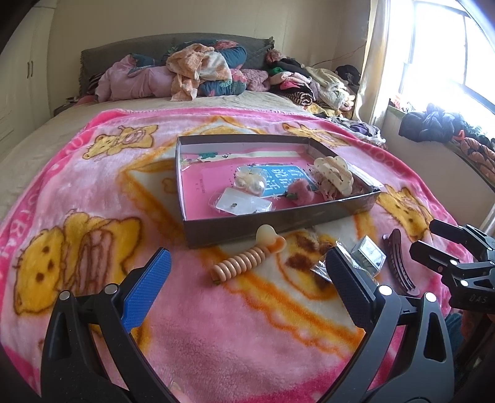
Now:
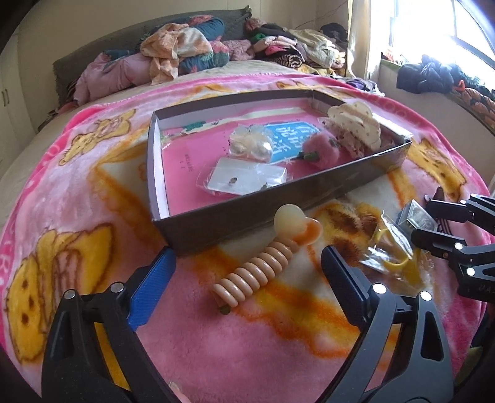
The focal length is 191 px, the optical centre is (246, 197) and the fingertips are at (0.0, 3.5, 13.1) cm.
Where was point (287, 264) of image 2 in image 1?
[260, 262]
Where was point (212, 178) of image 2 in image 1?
[219, 201]
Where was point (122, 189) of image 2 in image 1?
[148, 195]
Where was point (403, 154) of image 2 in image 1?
[370, 201]
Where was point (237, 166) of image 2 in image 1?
[238, 195]
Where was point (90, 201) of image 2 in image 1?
[119, 198]
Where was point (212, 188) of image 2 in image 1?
[218, 208]
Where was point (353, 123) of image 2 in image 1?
[331, 174]
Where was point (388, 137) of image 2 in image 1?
[360, 186]
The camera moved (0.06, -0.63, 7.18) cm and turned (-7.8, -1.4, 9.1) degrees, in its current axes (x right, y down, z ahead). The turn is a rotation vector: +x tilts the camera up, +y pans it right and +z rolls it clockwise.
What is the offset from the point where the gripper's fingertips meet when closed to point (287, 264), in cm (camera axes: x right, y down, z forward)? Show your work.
Same point in image 1: (260, 262)
Lens distortion: small
Corrected for the turn = (260, 262) rotated by (7.8, 1.4, -9.1) degrees = (272, 231)
Parallax in y = 231 - 264 = -33 px
Pixels from centre = 231 - 197 = 34 px
Depth = (focal length * move down - pixels from centre * move ahead) / parallax = (191 * (-0.63) - 34 * 7.18) / (-33) = (-120.33 - 244.12) / (-33) = -364.45 / (-33) = 11.0 cm
Right of the camera: about 2.5 cm
Down from the camera: about 4.1 cm
From the fingertips = (right, down, depth) - fingertips = (2.5, 4.1, 11.0) - (0.0, 3.5, 13.1) = (2.5, 0.6, -2.1) cm
Between the fingers? maybe
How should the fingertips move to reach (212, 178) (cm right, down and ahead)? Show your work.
Same point in image 1: (219, 201)
Lens distortion: too large to triangulate
Depth by eye: about 16.0 cm
Right of the camera: about -3.0 cm
Down from the camera: about -1.6 cm
From the fingertips = (right, down, depth) - fingertips = (-3.0, -1.6, 16.0) - (0.0, 3.5, 13.1) = (-3.0, -5.1, 2.9) cm
Between the fingers? no
